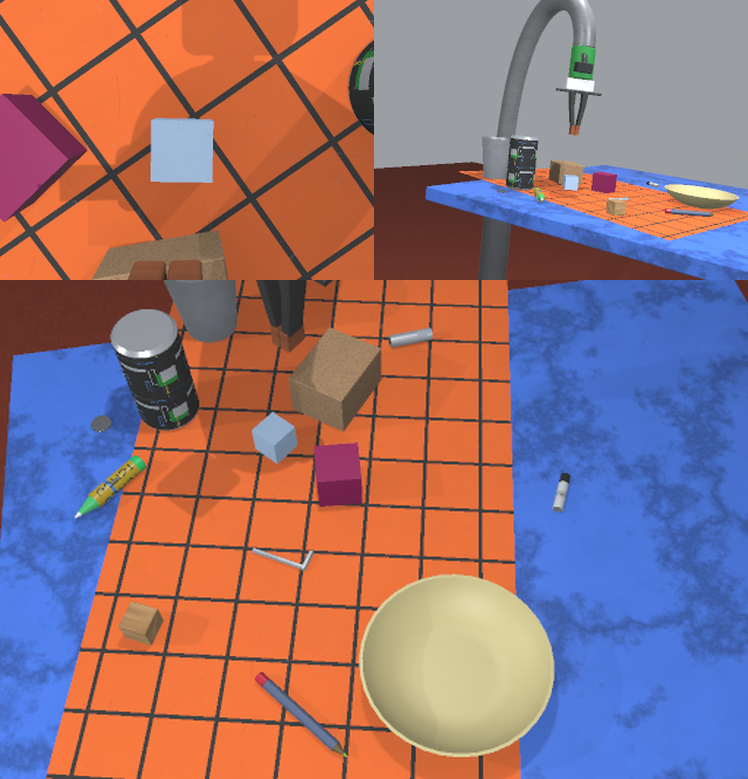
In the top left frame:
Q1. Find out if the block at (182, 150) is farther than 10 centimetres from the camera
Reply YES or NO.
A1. YES

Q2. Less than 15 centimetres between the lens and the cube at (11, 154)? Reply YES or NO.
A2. NO

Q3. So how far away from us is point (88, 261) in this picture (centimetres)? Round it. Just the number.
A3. 29

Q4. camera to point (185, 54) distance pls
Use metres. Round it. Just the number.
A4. 0.28

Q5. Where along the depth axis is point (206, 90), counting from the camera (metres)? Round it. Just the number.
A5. 0.28

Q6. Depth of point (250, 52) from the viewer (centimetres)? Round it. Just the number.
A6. 28

